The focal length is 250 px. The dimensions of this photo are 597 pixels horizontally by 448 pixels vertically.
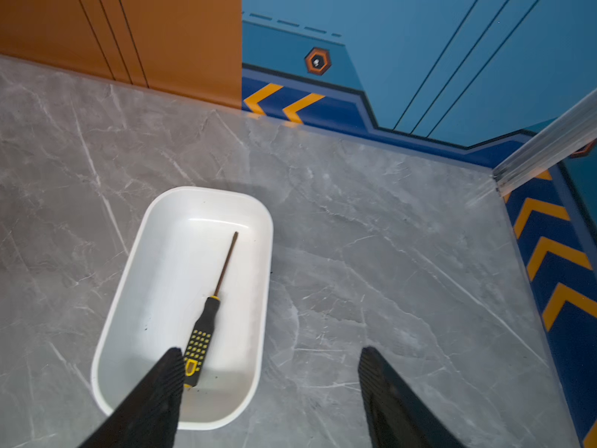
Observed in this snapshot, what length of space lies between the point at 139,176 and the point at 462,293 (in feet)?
1.80

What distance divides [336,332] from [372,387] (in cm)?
28.1

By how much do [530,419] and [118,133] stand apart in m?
0.74

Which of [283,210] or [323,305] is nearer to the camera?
[323,305]

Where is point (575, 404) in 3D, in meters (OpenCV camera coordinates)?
(0.374, 0.228, 0.379)

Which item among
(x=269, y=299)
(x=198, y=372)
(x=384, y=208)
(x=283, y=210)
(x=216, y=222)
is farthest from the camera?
(x=384, y=208)

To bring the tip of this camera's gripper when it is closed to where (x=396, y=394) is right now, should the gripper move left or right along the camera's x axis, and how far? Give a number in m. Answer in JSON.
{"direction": "right", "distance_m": 0.035}

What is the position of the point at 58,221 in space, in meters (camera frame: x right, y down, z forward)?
(-0.355, -0.003, 0.343)

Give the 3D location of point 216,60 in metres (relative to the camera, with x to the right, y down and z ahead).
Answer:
(-0.158, -0.294, 0.464)

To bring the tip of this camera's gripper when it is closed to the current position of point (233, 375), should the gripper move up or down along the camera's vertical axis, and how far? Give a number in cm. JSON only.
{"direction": "down", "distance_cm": 12.3}

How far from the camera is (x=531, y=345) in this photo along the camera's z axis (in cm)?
40.2

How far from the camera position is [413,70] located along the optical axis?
45.8cm

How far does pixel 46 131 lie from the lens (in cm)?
40.3

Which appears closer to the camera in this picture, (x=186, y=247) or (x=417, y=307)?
(x=186, y=247)

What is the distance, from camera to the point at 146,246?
0.30 meters

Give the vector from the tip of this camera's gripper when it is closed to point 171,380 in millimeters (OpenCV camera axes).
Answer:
(-33, 0, -15)

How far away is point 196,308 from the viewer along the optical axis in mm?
327

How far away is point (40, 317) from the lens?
0.29 metres

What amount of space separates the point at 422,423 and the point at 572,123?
0.66 metres

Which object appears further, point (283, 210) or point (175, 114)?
point (175, 114)

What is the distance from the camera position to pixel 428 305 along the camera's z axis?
1.298ft

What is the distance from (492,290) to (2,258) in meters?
0.72

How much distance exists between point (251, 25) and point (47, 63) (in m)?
0.46

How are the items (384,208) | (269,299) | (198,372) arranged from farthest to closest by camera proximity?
(384,208) → (269,299) → (198,372)

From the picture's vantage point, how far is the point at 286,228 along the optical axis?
1.332 feet

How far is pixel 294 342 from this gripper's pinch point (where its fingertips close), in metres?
0.26

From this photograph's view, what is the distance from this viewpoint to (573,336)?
0.42m
